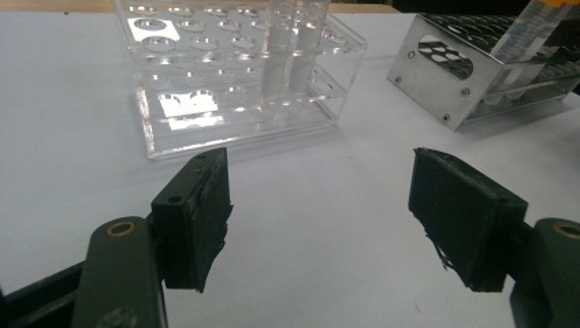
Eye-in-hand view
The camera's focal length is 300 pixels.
Pick the nearer of the point at (x=542, y=175) and the point at (x=138, y=185).
the point at (x=138, y=185)

Depth-wise, the point at (x=391, y=204) or the point at (x=465, y=125): which comes first?
the point at (x=391, y=204)

I'd like the distance from the camera to the point at (x=542, y=45). Use millimetres. Roughly is fine.
266 mm

Tell me if the point at (x=222, y=260) is farther away than the point at (x=499, y=174).
no

how far is the point at (x=138, y=185) from the point at (x=499, y=174) in real life
Use millimetres. Roughly is fine.
284 mm

